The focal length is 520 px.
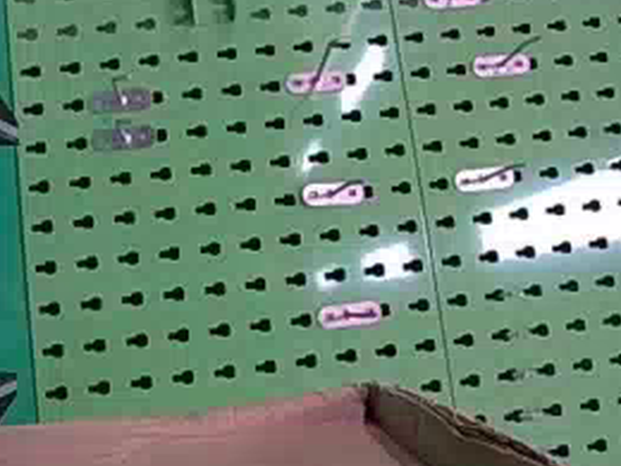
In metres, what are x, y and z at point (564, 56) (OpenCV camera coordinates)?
(0.354, -0.249, 0.798)

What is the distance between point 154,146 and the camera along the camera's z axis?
0.659 metres

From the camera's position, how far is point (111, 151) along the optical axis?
0.647 m

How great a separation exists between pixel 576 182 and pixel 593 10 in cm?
25.8

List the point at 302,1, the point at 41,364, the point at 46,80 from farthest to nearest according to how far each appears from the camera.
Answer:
the point at 302,1 > the point at 46,80 > the point at 41,364

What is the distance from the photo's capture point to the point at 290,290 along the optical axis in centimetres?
66.6

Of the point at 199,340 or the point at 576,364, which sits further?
the point at 576,364

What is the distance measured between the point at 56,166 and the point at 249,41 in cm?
30.8

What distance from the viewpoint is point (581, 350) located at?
0.735 metres

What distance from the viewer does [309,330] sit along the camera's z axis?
2.177 ft

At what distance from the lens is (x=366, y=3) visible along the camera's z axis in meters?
0.751

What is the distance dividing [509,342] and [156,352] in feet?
1.515

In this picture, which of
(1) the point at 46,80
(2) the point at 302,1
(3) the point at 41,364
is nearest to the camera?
(3) the point at 41,364

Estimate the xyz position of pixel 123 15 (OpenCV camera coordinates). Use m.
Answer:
(-0.254, -0.294, 0.679)

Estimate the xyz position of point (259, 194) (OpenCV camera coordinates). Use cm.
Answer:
(-6.9, -5.0, 67.7)

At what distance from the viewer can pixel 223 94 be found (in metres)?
0.694

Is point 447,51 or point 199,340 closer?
point 199,340

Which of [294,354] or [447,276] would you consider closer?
[294,354]

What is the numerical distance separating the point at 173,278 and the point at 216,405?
16.8 cm

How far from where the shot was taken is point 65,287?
609 mm

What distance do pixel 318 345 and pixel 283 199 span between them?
0.197 m

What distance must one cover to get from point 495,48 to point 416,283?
35.3cm

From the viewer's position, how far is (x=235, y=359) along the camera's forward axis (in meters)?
0.640
